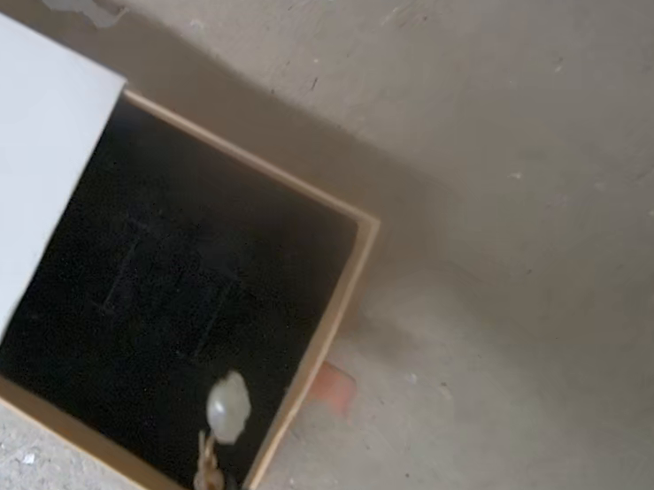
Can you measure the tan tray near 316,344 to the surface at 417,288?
4.4 centimetres
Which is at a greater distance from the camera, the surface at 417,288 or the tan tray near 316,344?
the surface at 417,288
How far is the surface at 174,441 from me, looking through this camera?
16.6 centimetres
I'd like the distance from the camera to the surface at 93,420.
16.4 centimetres
